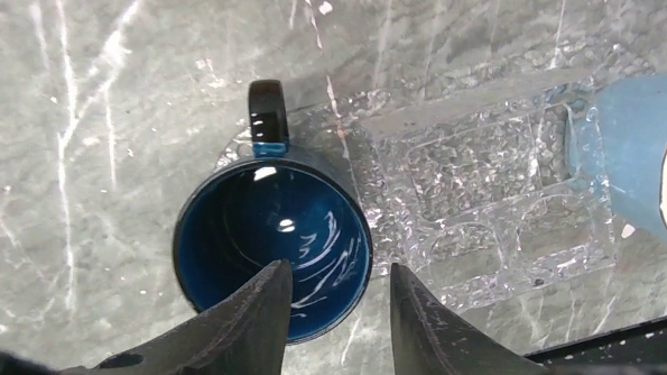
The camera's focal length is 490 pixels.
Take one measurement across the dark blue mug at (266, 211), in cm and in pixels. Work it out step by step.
True size ~ 8.3 cm
Edge pixels: (207, 179), (372, 269)
Apparent size = sqrt((372 - 207)**2 + (269 - 179)**2) = 188 px
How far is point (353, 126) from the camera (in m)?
0.293
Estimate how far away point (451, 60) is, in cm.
28.9
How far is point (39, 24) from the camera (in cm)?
26.5
